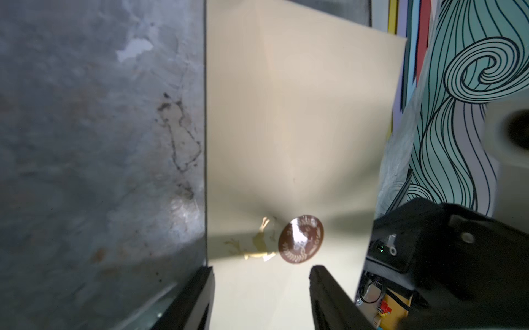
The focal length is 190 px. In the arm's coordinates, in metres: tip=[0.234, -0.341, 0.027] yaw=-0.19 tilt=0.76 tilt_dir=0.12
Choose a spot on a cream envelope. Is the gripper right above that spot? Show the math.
Cream envelope: at (302, 71)
Where the gripper would land: (236, 251)
Offset right in the image ≈ 0.028 m
Offset up in the image ≈ 0.093 m
Image right, in the arm's axes = (cos(yaw), sin(yaw)) = (cos(-0.19), sin(-0.19)) = (0.982, -0.189)
Image up, in the arm's axes = (-sin(yaw), cos(yaw)) = (0.189, 0.982)
Move = offset right * image right + offset up * image up = 0.028 * (0.982, -0.189) + 0.093 * (0.189, 0.982) = (0.045, 0.086) m
Goal = tip + move = (0.234, -0.341) + (0.045, 0.086) = (0.279, -0.255) m
Distance to move = sqrt(0.045^2 + 0.086^2) = 0.097 m
Lined up (within 0.02 m)? 0.097 >= 0.02, so no
